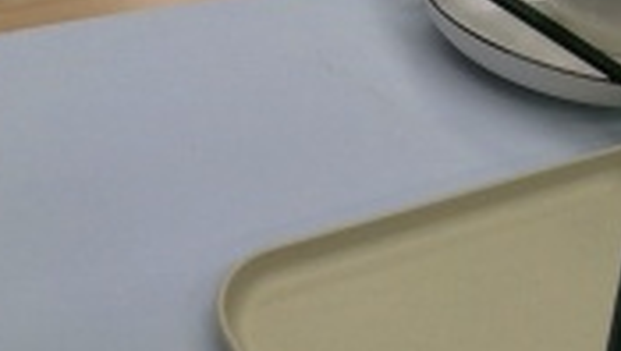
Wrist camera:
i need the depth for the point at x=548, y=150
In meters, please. 0.384 m.
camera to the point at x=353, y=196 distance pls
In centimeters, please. 33.6 cm.
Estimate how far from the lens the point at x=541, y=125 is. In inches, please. 15.8 in.
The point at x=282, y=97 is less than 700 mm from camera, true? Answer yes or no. Yes.
